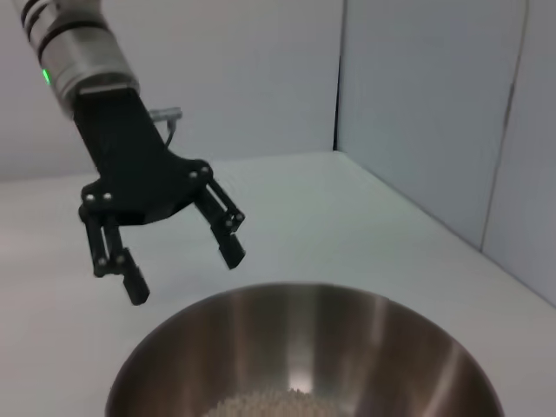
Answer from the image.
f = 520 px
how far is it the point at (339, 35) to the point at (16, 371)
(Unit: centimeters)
about 70.8 centimeters

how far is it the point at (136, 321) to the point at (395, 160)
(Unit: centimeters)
about 46.4 centimeters

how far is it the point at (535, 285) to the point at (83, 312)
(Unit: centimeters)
about 46.9 centimeters

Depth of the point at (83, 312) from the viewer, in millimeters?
about 529 millimeters

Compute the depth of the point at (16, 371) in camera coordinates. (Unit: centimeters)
about 45.2 centimeters

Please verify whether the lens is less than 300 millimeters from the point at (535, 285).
nope

